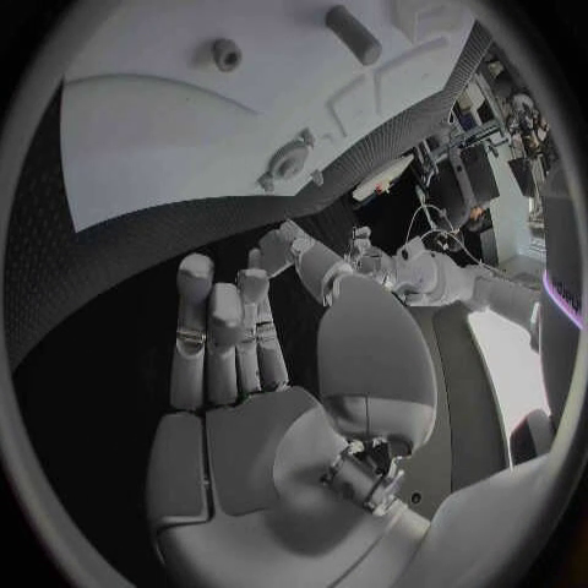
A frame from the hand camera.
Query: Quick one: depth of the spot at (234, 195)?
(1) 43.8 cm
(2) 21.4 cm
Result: 2
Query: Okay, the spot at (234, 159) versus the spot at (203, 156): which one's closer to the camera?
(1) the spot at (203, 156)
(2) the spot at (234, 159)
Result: 1
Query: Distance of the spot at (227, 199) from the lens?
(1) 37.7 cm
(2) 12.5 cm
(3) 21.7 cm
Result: 3
